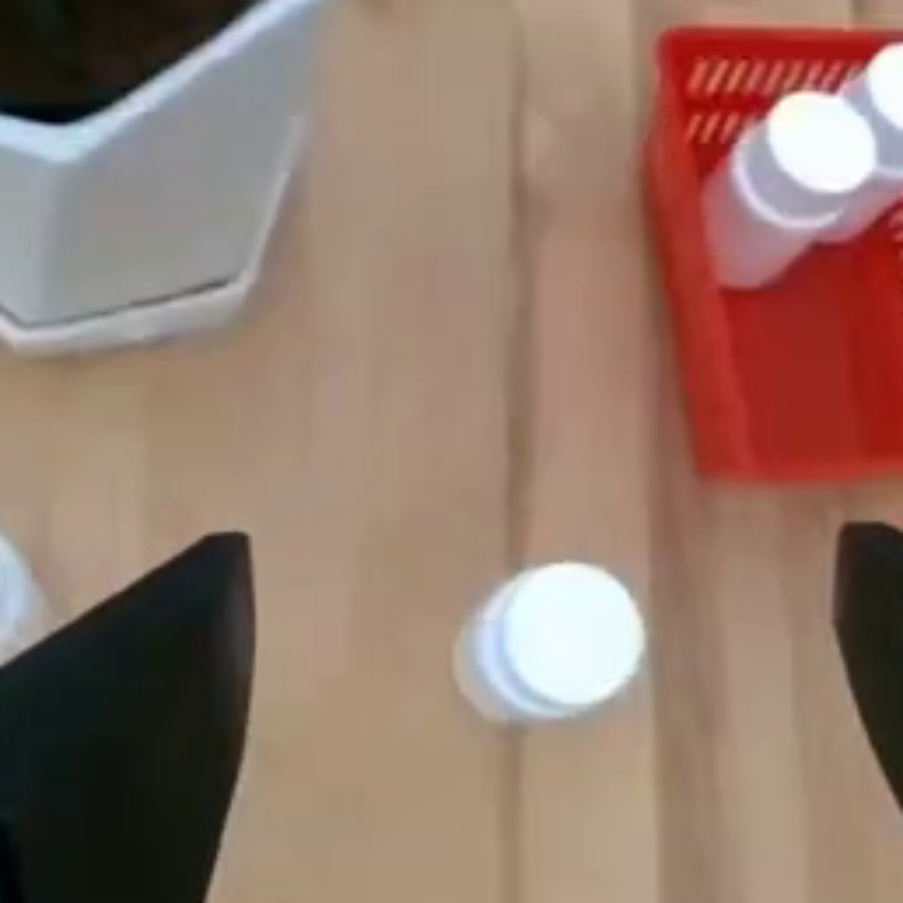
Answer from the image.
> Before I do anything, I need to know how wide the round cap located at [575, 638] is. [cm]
From the image, the width of the round cap located at [575, 638] is estimated at 3.6 centimeters.
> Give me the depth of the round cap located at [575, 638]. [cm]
The camera is separated from the round cap located at [575, 638] by 28.2 centimeters.
